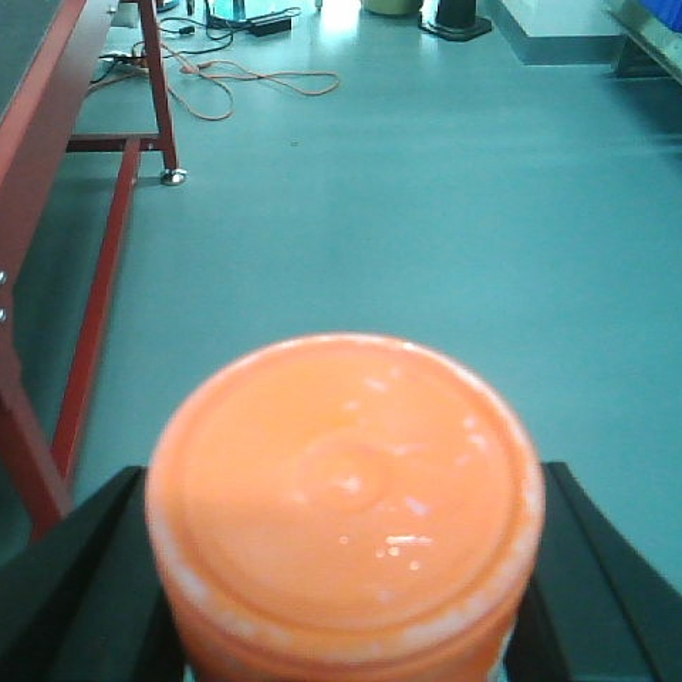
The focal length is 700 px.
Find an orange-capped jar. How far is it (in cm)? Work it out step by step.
Position in the image: (345, 453)
Endpoints: (145, 507), (543, 507)
Span in the image = 543 − 145 = 398 px
True span ≈ 5.0 cm
Distance from the camera = focal length × true span ÷ span in the image = 700 × 5.0 ÷ 398 = 8.8 cm
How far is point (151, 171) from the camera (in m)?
2.090
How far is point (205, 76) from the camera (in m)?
2.533
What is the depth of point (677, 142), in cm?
230.5
